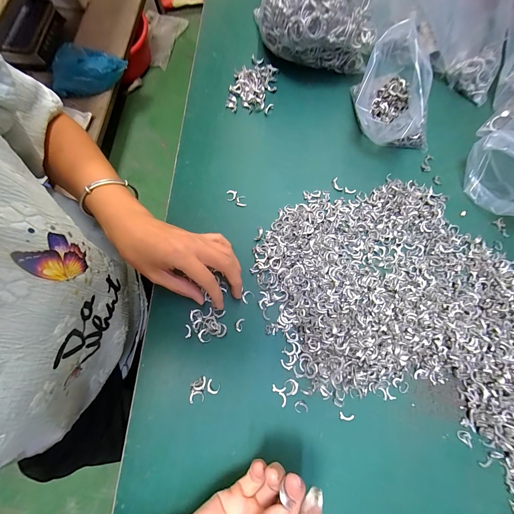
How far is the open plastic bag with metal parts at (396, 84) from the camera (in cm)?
30.9
